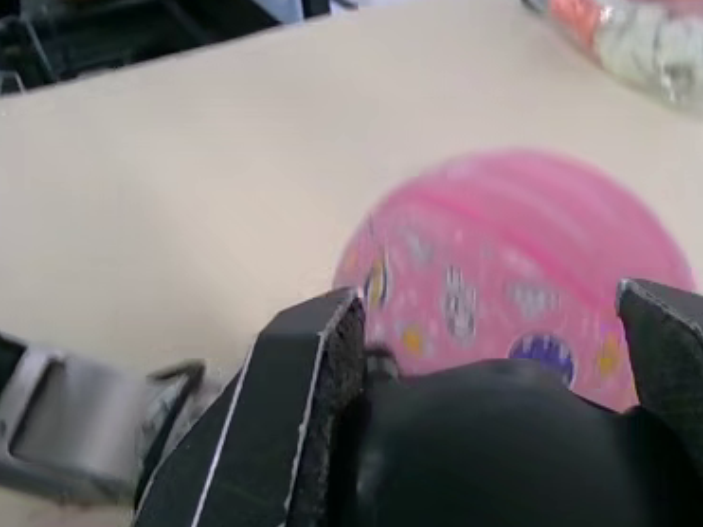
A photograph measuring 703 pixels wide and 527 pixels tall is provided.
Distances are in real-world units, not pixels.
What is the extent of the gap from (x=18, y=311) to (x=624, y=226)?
409mm

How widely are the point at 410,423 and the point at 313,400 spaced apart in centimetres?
1.2

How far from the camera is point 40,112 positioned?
2.498 ft

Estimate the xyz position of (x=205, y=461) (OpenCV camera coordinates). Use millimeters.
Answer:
(-12, 17, 64)

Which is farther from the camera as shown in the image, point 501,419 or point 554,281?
point 554,281

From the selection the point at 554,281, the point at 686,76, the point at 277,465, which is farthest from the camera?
the point at 686,76

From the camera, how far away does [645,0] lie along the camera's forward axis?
72.2 centimetres

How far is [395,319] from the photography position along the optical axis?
285mm

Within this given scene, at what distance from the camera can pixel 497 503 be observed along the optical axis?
0.216 feet

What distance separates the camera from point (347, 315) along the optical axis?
0.288ft

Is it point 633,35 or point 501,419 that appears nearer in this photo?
point 501,419

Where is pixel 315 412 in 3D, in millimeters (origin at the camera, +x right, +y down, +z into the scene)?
(-3, 14, 69)

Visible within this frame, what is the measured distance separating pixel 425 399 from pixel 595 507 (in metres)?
0.021

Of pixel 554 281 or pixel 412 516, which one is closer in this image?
pixel 412 516

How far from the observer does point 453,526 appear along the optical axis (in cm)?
6.5

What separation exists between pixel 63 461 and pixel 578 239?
0.233 meters

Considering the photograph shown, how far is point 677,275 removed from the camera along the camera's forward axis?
0.303 meters

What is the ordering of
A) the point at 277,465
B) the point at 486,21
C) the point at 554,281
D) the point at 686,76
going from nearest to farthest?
the point at 277,465 → the point at 554,281 → the point at 686,76 → the point at 486,21

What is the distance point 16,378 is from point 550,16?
663 millimetres

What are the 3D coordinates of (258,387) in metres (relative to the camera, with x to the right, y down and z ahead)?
(-0.008, 0.012, 0.070)

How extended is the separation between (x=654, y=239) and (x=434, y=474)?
26.7 centimetres

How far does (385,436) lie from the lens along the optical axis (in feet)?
0.244

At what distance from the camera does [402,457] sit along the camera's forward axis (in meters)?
0.071
